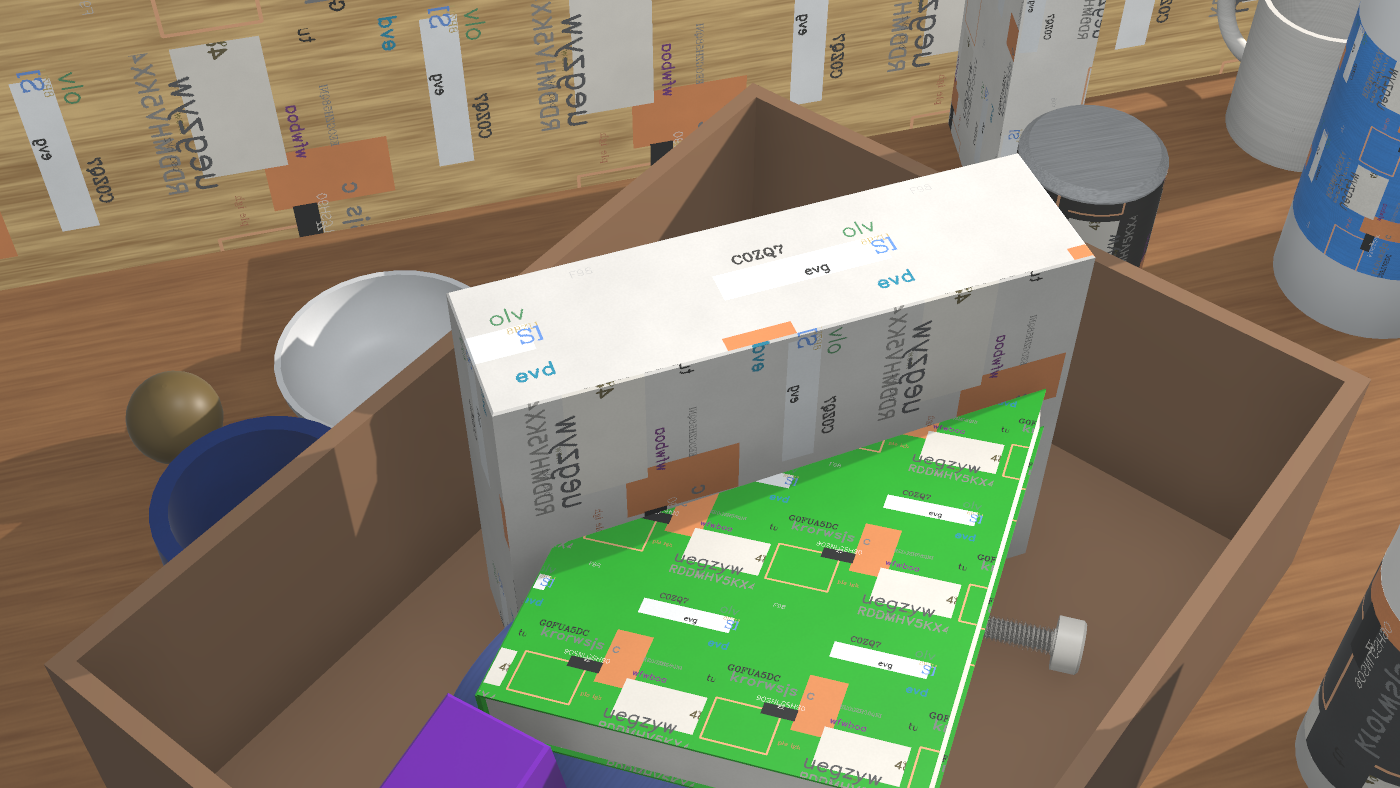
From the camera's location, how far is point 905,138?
3.129ft

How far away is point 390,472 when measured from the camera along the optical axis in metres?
0.687

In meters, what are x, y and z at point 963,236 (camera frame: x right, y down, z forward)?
(0.097, -0.058, 0.632)

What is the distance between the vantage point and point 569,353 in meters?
0.593

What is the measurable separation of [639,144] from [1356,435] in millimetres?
582

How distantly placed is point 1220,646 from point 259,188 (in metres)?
0.739

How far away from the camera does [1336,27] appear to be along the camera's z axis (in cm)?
94.7

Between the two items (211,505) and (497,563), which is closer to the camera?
(497,563)

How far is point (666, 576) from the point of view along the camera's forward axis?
0.622m

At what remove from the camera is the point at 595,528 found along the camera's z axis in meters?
0.638

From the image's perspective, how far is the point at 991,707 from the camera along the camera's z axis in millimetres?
707

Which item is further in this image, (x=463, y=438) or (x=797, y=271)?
(x=463, y=438)

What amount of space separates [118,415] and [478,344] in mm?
299

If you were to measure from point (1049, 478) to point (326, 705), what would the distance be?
13.19 inches

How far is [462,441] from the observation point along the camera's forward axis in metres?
0.720

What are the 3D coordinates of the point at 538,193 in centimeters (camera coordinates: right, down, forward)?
(-11.6, -14.4, 123.8)

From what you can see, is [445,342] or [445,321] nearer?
[445,342]
